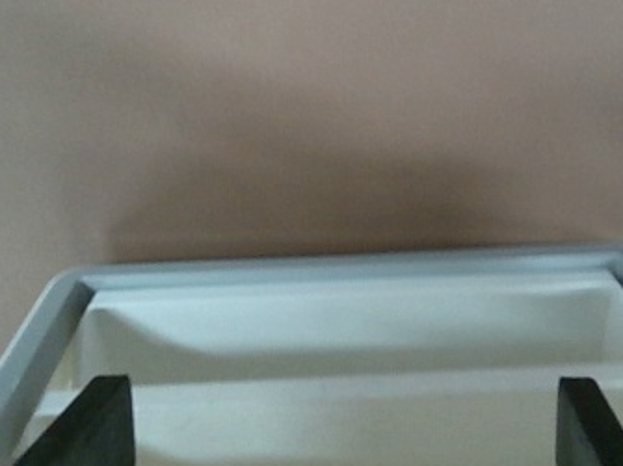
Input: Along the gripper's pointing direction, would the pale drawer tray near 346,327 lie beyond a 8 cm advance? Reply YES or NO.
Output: YES
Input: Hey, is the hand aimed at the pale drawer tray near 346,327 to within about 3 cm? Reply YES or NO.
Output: NO
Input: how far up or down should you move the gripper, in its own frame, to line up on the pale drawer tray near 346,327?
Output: down by 4.1 cm
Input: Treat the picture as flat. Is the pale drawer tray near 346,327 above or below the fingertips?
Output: above
